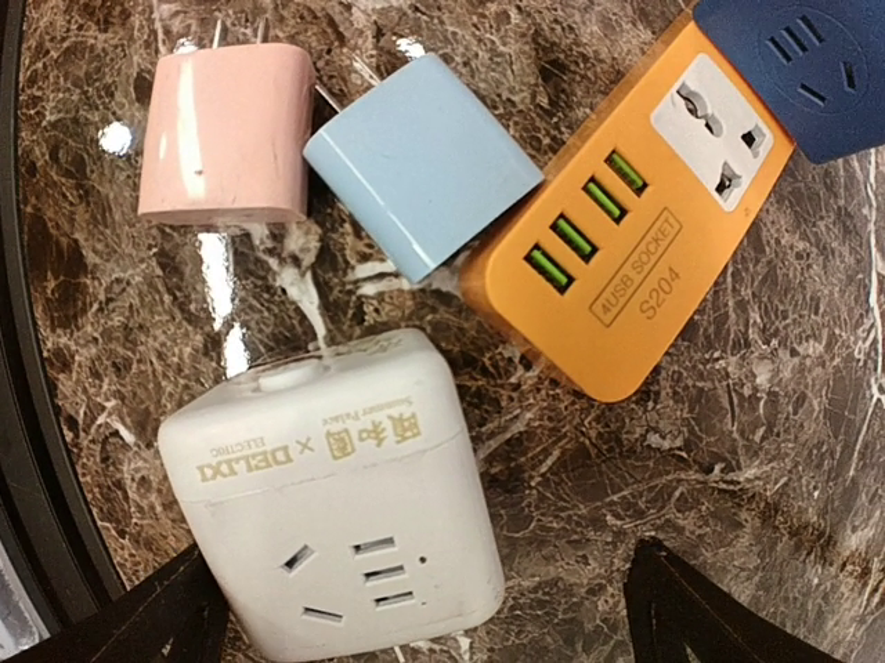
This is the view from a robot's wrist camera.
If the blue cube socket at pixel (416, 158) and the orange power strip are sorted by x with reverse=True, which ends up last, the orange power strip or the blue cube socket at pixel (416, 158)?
the blue cube socket
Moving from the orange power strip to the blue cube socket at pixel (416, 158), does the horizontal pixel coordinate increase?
no
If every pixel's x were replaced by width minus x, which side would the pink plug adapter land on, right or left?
right
